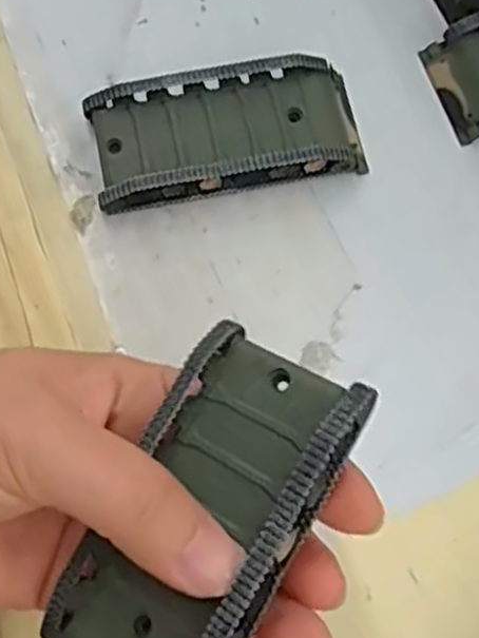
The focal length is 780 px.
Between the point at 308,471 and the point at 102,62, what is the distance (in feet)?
0.63

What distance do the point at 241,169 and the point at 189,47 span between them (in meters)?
0.07

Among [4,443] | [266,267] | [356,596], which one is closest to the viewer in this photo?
[4,443]

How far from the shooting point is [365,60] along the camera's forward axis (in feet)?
1.00

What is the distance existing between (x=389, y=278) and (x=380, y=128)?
6.0cm

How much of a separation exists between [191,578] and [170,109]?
0.565ft

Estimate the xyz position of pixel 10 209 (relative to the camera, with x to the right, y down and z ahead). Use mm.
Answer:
(-81, -39, 269)

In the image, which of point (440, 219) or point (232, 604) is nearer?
point (232, 604)

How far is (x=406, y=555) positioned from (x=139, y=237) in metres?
0.14

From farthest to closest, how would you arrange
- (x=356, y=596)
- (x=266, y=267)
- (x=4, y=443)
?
1. (x=266, y=267)
2. (x=356, y=596)
3. (x=4, y=443)

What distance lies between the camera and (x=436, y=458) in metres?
0.27

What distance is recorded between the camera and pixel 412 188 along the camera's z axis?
292 millimetres

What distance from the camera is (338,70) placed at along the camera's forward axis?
0.30m

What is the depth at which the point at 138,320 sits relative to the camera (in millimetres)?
268

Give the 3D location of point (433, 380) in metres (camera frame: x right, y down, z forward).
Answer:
(0.066, 0.021, 0.272)

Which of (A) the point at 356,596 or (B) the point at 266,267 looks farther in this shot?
(B) the point at 266,267

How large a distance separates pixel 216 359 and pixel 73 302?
8.6 centimetres

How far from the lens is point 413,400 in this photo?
270mm

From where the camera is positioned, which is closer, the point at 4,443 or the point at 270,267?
the point at 4,443

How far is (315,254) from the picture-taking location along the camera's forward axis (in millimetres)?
281

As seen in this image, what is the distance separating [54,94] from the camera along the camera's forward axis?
29.2 centimetres

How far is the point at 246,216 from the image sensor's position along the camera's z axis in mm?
283

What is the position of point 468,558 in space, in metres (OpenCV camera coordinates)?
(0.072, 0.075, 0.255)
